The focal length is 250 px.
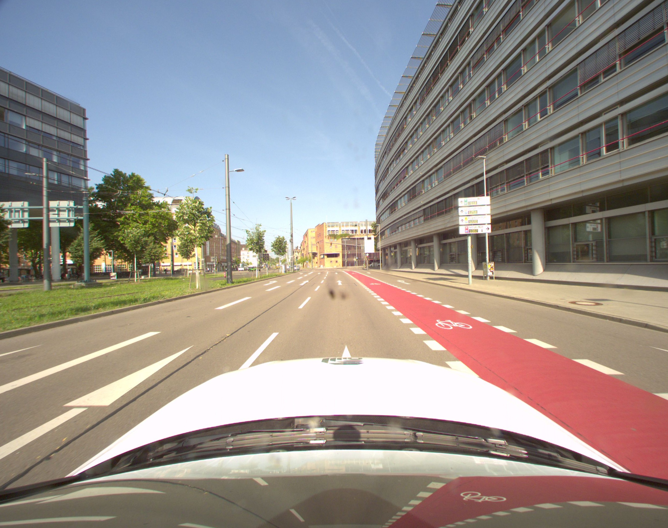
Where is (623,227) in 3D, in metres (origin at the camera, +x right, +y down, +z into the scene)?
(13.24, -1.62, 11.62)

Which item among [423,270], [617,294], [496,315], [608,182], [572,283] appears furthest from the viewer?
[423,270]

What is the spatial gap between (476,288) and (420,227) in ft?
54.5

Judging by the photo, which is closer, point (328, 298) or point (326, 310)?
point (326, 310)

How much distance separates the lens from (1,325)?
19.6 ft

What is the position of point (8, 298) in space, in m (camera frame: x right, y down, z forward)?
(-19.71, 2.11, 14.90)

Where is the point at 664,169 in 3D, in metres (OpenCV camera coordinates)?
(12.03, -3.40, 9.24)

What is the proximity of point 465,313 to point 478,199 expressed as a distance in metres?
10.6

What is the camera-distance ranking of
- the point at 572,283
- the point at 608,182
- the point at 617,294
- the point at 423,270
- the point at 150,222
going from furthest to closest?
the point at 150,222
the point at 423,270
the point at 572,283
the point at 608,182
the point at 617,294

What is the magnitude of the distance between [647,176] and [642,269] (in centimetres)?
377

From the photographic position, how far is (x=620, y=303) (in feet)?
25.2

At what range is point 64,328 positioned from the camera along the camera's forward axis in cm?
615

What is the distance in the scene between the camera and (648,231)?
10.6 metres

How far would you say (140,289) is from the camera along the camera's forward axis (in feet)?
60.5

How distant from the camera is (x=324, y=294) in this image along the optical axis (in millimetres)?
12707

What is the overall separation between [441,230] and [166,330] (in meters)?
24.0

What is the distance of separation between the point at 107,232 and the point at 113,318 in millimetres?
50819

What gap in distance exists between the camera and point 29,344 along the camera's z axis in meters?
4.95

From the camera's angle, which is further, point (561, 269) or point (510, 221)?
point (510, 221)

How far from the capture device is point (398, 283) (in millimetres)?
18756

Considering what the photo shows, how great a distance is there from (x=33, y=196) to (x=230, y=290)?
40424mm

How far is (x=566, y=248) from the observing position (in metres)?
14.0

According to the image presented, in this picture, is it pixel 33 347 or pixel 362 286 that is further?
pixel 362 286
